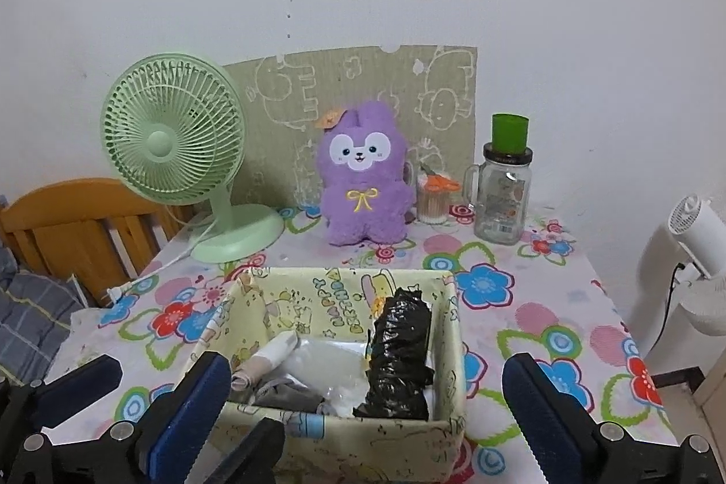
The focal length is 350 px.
> Before the grasp: does the purple plush fit within a 7 inches grip aperture? (Y/N)
Y
> From the camera, how far is the yellow cartoon-print fabric box? Answer in a sentence.
I'd estimate 7.9 inches.
> Work out how far the crumpled black bag located at (400, 359) is from the purple plush located at (363, 181). Tell me briefly.
Close to 12.3 inches.
